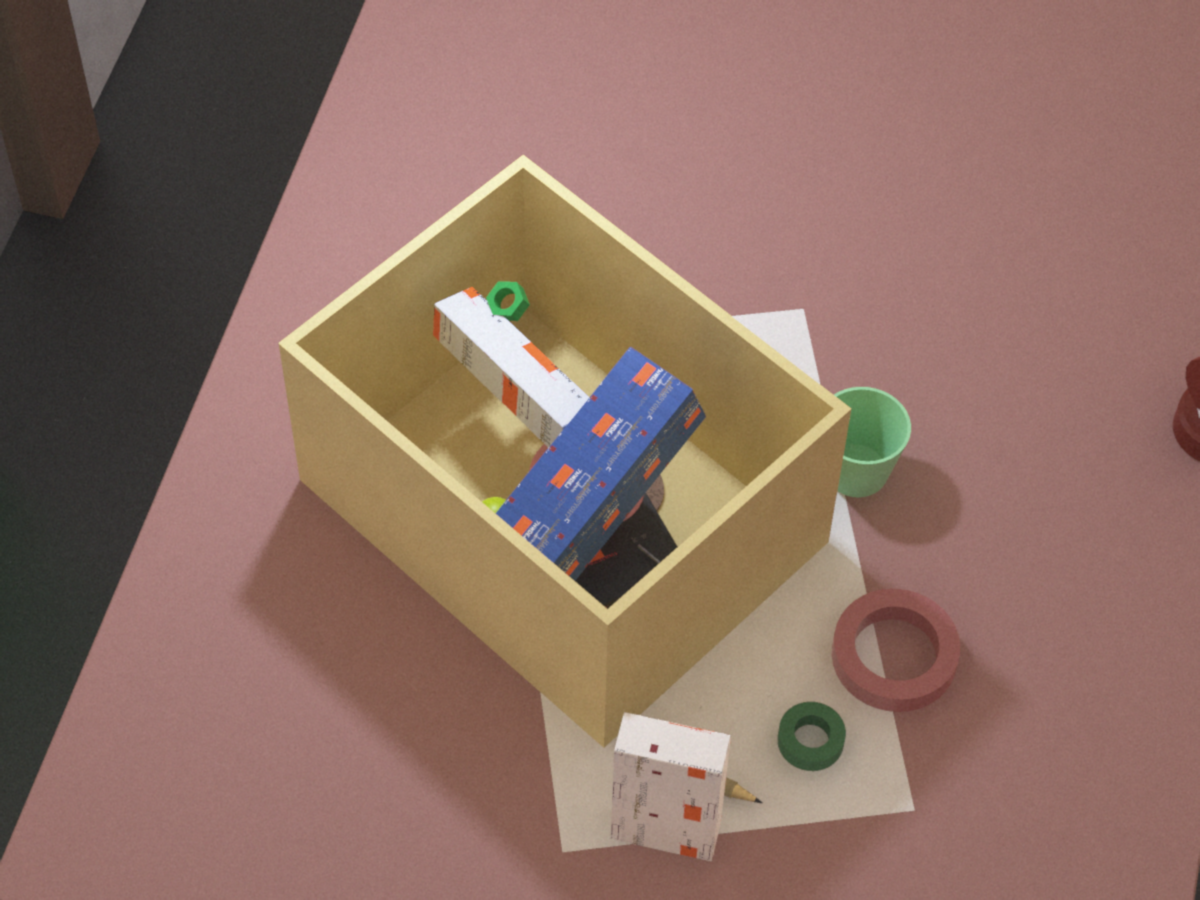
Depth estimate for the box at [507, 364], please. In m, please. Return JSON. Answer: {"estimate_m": 2.3}
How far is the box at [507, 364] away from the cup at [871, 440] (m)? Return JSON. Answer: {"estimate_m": 0.4}
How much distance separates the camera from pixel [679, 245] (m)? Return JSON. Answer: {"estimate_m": 2.6}
